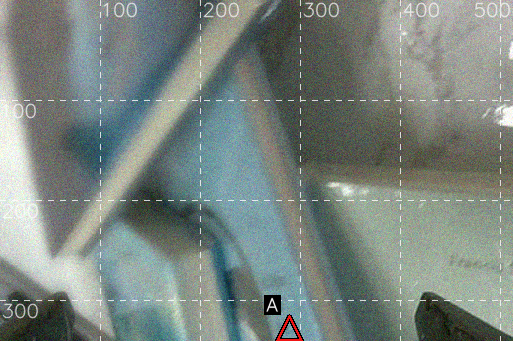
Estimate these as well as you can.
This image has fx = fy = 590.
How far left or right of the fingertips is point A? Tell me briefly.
1.6 cm to the right, approximately.
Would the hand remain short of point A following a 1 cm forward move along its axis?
yes
